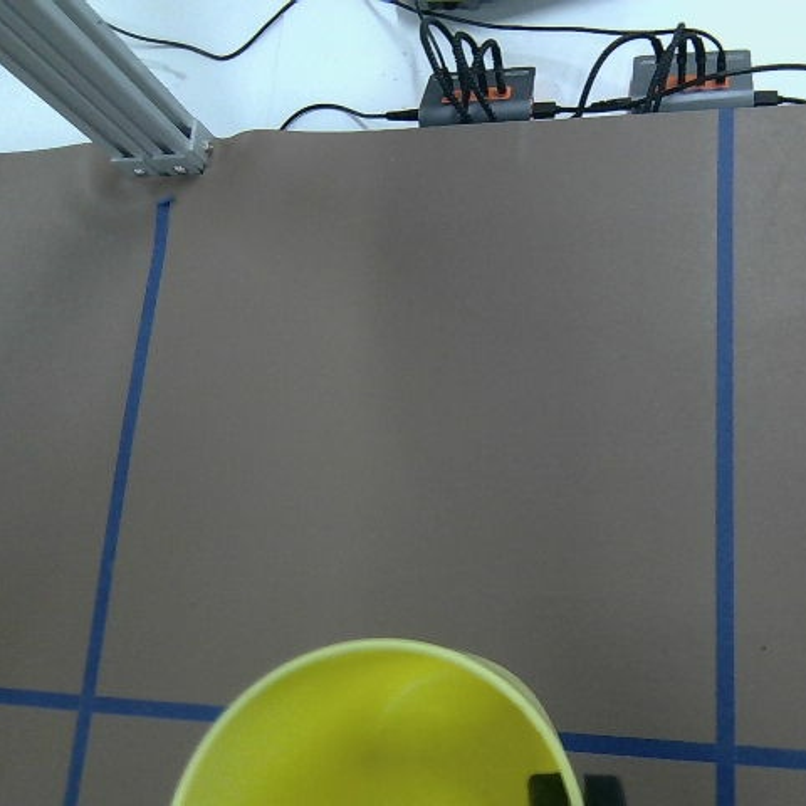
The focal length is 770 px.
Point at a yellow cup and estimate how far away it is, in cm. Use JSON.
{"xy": [380, 721], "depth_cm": 21.0}
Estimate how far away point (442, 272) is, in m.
0.53
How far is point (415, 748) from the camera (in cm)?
21.4
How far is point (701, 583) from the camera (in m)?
0.45
